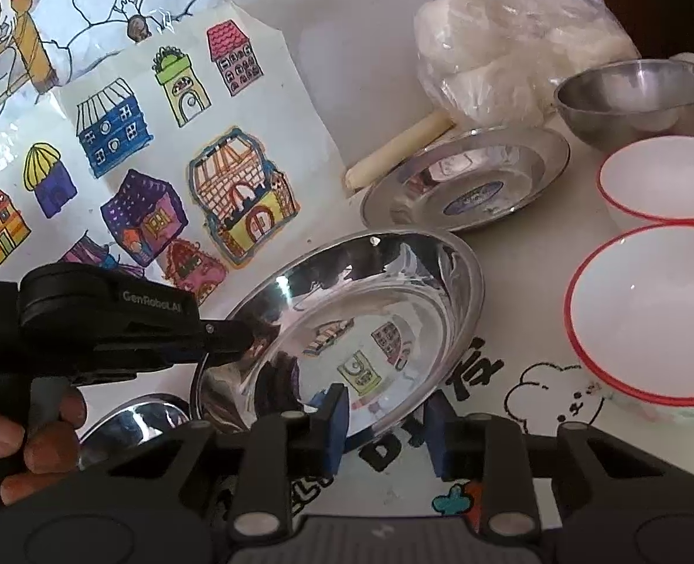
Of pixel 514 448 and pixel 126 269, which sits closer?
pixel 514 448

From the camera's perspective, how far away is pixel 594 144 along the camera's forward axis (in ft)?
0.840

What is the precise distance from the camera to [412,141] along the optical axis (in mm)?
406

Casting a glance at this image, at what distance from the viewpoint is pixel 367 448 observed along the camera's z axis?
18.7 cm

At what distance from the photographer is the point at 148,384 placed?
0.318m

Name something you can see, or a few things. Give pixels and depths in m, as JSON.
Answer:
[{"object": "tilted steel plate", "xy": [344, 332], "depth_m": 0.217}]

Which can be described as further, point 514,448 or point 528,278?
point 528,278

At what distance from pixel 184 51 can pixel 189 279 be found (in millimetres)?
192

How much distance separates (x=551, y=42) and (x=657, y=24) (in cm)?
43.0

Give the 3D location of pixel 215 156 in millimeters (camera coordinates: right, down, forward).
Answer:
(-111, -105, 345)

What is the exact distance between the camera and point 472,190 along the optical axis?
32.4 centimetres

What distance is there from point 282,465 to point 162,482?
0.87 inches

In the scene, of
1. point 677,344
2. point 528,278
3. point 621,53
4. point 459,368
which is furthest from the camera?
point 621,53

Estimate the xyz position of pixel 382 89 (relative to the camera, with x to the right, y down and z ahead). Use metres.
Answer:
(0.033, -0.197, 0.416)

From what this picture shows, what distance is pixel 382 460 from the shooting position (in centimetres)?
17.9

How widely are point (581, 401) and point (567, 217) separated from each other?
135 mm

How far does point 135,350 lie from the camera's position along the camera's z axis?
181 mm

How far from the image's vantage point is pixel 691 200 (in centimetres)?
18.1
